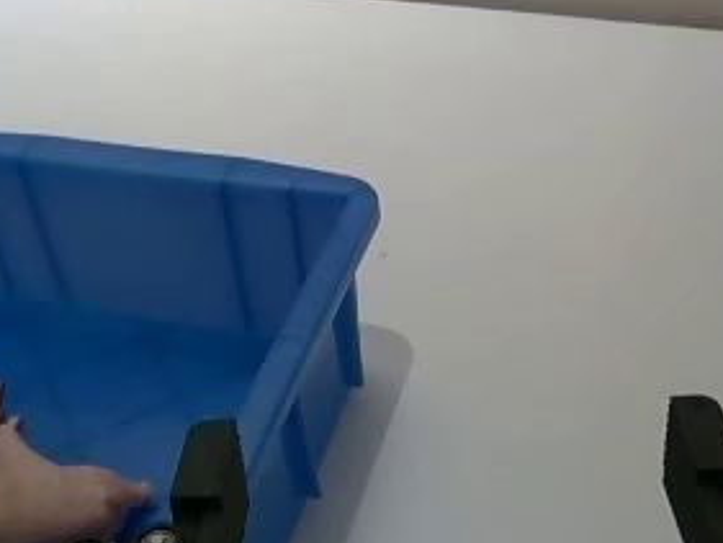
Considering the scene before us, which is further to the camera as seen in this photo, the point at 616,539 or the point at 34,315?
the point at 34,315

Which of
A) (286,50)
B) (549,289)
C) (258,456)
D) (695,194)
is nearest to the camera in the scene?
(258,456)

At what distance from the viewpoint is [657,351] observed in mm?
355

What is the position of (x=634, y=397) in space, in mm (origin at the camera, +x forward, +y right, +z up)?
(340, 92, -42)

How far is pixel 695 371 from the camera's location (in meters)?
0.346

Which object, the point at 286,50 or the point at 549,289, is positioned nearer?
the point at 549,289

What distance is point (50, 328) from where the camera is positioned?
376 mm

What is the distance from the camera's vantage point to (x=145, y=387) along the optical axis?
354mm

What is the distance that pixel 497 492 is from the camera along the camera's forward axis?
1.040 feet

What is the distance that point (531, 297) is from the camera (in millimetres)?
378

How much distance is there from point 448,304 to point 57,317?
0.143 meters

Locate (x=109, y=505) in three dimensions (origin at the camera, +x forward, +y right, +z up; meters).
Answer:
(0.291, -0.069, -0.064)

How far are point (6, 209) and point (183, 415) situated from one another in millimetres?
96

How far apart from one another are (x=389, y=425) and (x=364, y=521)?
0.119 ft

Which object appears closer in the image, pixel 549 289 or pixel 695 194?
pixel 549 289

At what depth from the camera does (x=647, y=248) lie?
39.2 cm

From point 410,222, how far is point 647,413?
128 mm

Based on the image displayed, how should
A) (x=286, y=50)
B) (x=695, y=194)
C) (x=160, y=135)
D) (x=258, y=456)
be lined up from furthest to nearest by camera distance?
(x=286, y=50) > (x=160, y=135) > (x=695, y=194) > (x=258, y=456)

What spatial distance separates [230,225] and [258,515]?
0.103 m

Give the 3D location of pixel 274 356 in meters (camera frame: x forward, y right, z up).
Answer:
(0.267, -0.022, -0.021)

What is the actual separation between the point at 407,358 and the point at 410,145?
12.7 centimetres

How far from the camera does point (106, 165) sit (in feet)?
1.107

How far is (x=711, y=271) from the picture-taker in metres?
0.380
